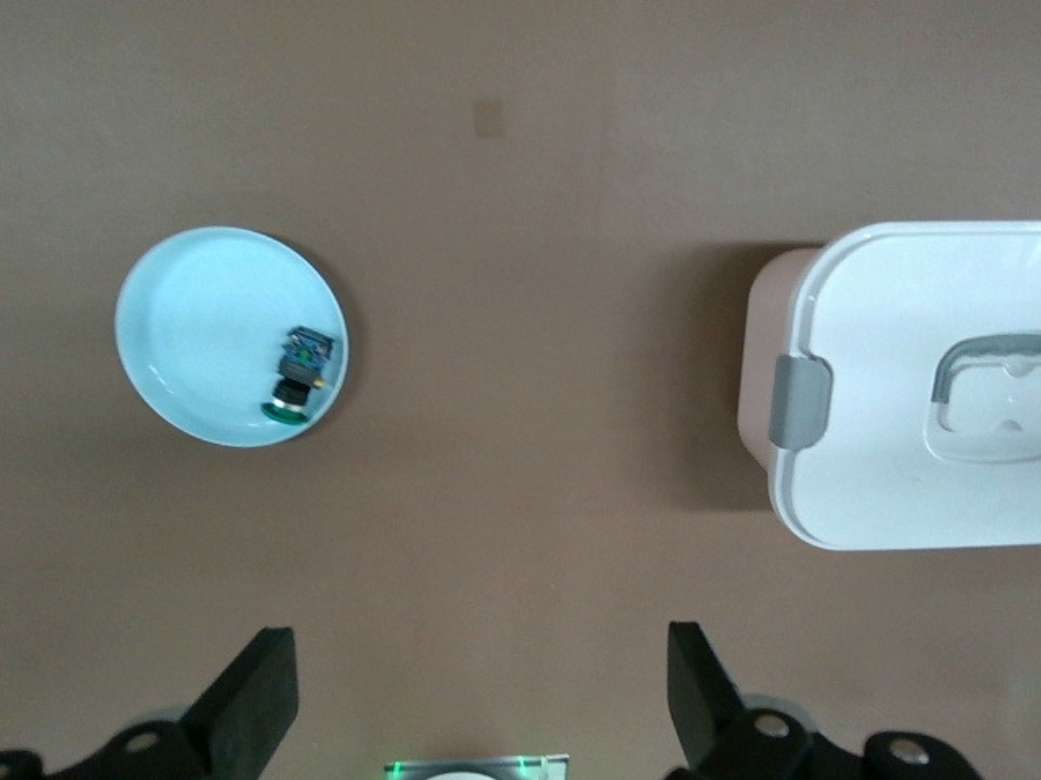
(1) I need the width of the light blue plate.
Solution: Width-wise, the light blue plate comes in at 18.7 cm.
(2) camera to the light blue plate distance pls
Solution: The depth of the light blue plate is 52.4 cm.
